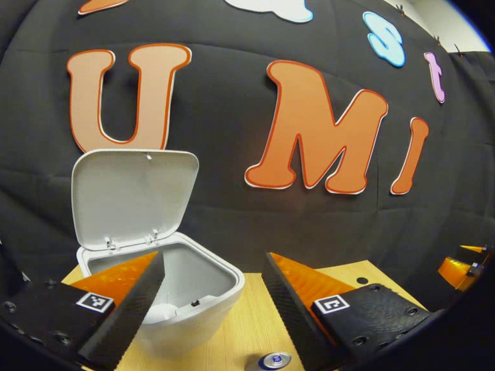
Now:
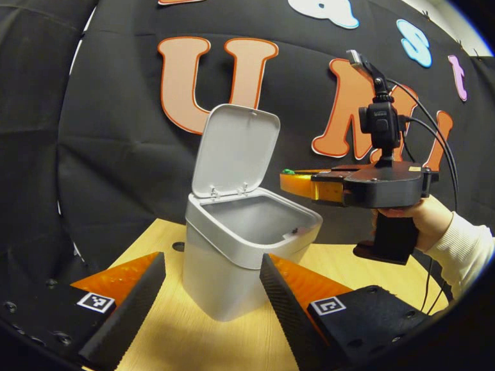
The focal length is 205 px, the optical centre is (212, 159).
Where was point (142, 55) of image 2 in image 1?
[54, 75]
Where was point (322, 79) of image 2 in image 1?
[256, 89]
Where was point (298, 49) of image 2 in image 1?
[227, 52]
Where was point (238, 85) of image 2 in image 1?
[143, 105]
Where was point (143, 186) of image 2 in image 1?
[66, 220]
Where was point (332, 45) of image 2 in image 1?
[273, 44]
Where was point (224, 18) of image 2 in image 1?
[141, 23]
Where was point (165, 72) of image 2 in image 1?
[73, 93]
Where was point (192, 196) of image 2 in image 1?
[82, 250]
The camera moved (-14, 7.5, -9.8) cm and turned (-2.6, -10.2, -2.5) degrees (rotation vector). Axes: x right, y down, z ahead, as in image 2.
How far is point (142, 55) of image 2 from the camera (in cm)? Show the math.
Match in image 1: (54, 75)
Lens distortion: too large to triangulate
Depth by eye ≈ 57.8 cm
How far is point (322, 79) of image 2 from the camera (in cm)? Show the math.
Match in image 1: (256, 89)
Lens distortion: too large to triangulate
Depth by eye ≈ 50.7 cm
